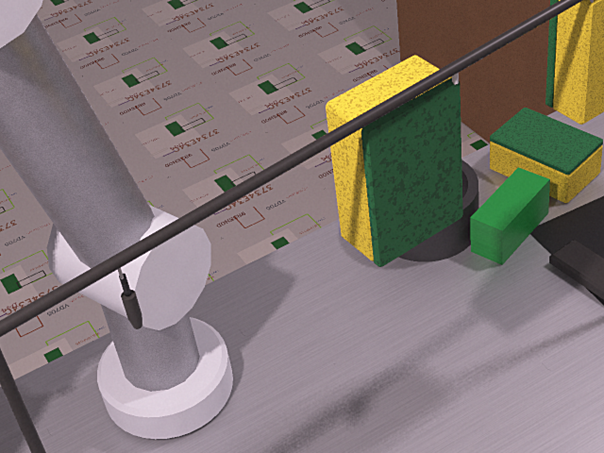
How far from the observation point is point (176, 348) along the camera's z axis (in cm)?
84.3

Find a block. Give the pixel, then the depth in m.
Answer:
(510,215), 0.956 m

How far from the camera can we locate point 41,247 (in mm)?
2326

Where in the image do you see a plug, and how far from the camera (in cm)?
(131, 304), 55.6 cm

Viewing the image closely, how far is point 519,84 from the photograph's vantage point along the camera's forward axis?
220.5 centimetres

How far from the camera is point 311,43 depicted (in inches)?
109.16

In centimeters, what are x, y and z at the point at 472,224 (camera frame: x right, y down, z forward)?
(14.5, -0.2, 96.3)

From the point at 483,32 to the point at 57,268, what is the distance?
1.586 metres

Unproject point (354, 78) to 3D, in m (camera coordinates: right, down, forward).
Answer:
(0.123, -0.346, 2.643)

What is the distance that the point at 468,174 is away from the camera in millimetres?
990

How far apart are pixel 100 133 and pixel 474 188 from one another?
0.387 m

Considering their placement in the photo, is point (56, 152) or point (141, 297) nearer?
point (56, 152)

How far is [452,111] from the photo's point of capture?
2.105 ft

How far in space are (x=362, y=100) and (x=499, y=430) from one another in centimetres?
33.0

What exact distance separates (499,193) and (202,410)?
321mm

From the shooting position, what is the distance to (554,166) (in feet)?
3.277

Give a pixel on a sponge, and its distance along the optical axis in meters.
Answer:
[397, 163], 0.635 meters

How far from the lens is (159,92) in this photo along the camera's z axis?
8.832 ft

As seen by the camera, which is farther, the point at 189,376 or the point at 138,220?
the point at 189,376

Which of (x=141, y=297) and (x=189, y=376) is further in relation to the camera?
(x=189, y=376)
